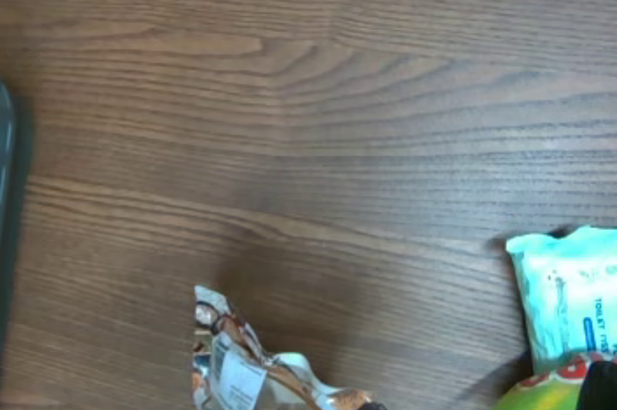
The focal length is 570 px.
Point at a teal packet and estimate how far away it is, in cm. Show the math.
Position in the image: (584, 270)
Edges: (580, 228), (595, 350)
Size in pixels = sqrt((595 - 580)^2 + (350 - 228)^2) = 123 px
Real size: about 7.1 cm
Distance = focal length * real size / size in pixels = 570 * 7.1 / 123 = 32.9 cm
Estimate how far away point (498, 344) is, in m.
0.364
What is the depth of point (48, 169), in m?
0.426
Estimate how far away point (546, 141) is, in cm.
36.6
